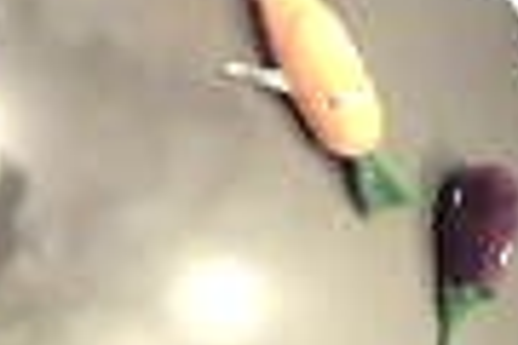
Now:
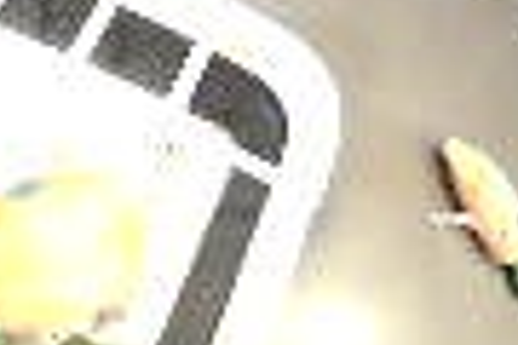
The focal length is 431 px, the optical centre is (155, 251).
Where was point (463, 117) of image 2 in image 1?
out of view
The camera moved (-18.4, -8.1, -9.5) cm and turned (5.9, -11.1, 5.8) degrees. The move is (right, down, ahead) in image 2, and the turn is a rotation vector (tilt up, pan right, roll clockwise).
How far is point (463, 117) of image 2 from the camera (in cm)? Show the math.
In image 1: out of view, so can't triangulate
Depth by eye ≈ 43.9 cm
